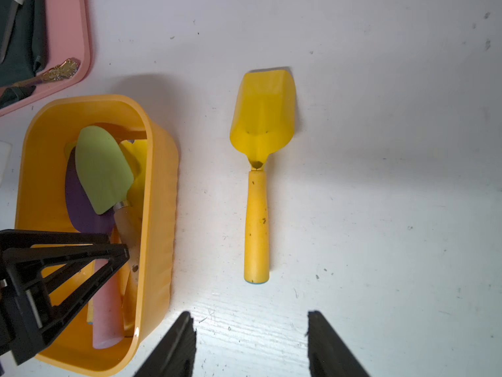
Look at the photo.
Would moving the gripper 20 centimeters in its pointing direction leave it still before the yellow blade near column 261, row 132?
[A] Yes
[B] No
B
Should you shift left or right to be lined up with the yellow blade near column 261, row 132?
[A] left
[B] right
B
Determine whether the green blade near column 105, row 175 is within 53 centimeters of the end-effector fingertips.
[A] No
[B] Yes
B
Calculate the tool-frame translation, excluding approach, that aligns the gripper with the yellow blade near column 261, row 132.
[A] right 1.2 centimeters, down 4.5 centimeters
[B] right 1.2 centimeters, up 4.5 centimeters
B
